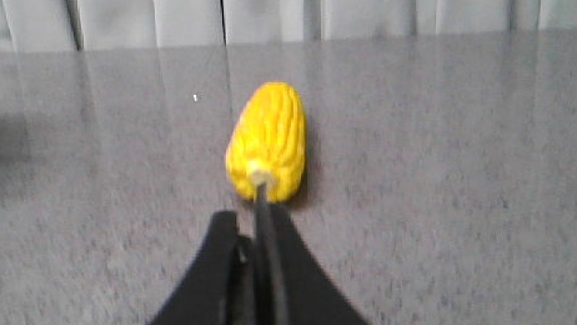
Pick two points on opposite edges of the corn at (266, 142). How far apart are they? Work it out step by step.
Real size ≈ 4.9 cm
Endpoints: (230, 142), (304, 142)
Size in pixels = 304 − 230 = 74 px
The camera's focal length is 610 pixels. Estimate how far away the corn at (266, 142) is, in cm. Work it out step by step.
Depth = focal length × real size ÷ size in pixels = 610 × 4.9 ÷ 74 = 40.4 cm
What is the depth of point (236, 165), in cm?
38.7
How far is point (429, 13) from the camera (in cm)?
76.9
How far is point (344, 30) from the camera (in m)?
0.783
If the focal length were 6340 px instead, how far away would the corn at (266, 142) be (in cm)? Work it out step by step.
Depth = focal length × real size ÷ size in pixels = 6340 × 4.9 ÷ 74 = 419.8 cm
